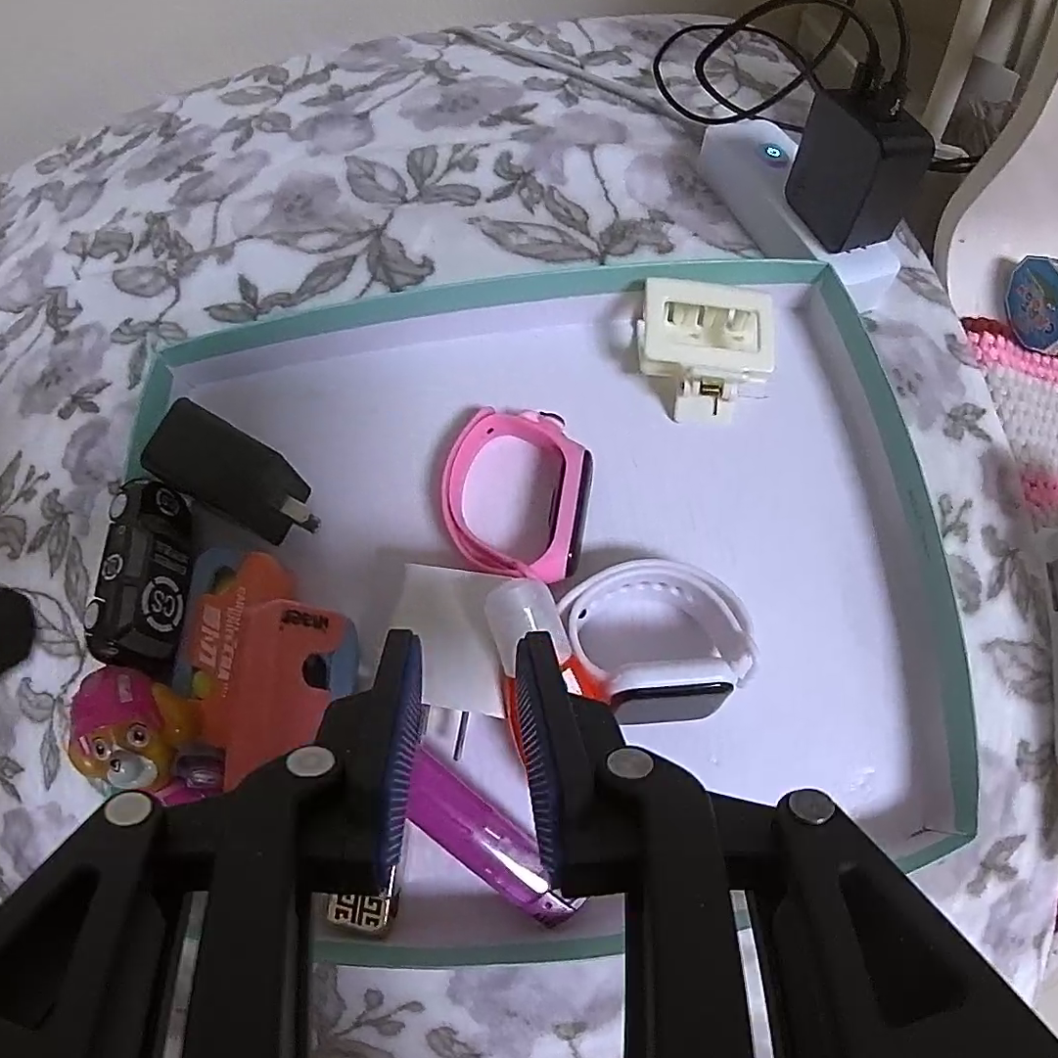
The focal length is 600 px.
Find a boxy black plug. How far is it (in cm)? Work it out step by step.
Pixel: (225, 467)
Endpoints: (215, 514), (259, 441)
Span in the image = sqrt((259 - 215)**2 + (514 - 441)**2) = 85 px
True span ~ 2.9 cm
Distance from the camera = focal length * true span / span in the image = 600 * 2.9 / 85 = 20.5 cm
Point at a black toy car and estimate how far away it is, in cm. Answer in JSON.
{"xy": [147, 575], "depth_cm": 18.3}
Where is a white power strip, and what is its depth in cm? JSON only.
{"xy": [773, 183], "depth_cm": 22.7}
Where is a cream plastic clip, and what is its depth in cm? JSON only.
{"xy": [710, 330], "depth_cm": 20.3}
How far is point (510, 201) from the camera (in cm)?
27.3
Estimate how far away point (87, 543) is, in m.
0.238
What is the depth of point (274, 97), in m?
0.355
